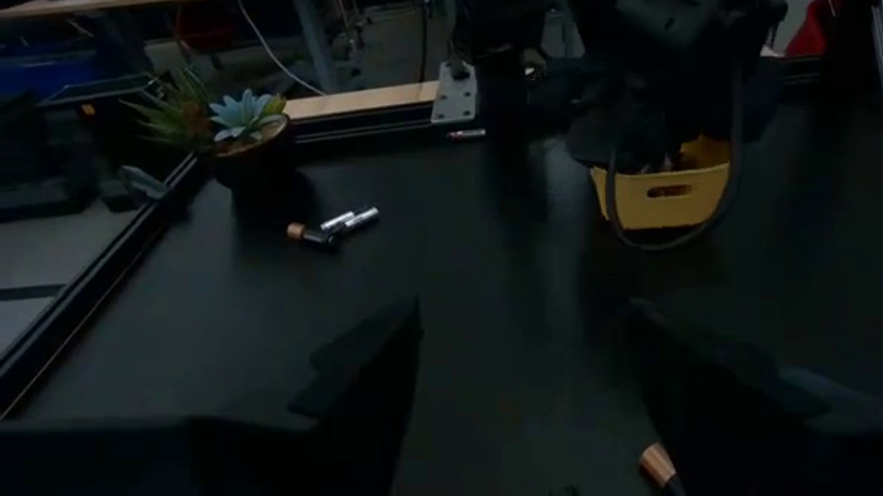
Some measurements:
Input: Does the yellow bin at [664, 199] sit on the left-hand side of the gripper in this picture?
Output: No.
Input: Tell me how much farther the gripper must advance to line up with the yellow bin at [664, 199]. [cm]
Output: In the gripper's forward direction, the gap from the tips to the yellow bin at [664, 199] measures 24.6 cm.
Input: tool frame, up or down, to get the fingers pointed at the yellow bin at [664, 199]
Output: In the gripper frame, pointing straight at the yellow bin at [664, 199] requires the gripper to move down.
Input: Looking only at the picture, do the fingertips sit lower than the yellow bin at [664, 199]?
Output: Yes.
